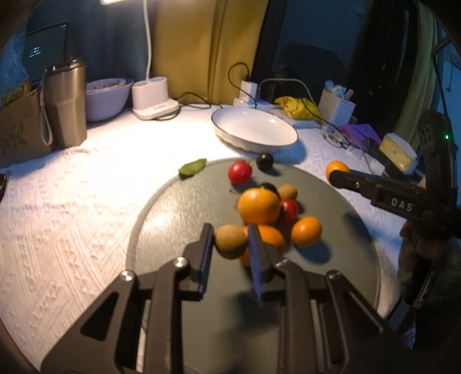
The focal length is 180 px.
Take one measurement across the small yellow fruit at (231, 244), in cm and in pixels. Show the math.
Real span ~ 2.4 cm
Opposite edges: (231, 224), (231, 259)
Apparent span = 259 - 224 = 35 px
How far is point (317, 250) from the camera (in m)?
0.176
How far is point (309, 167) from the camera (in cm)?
30.7
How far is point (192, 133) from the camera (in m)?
0.323
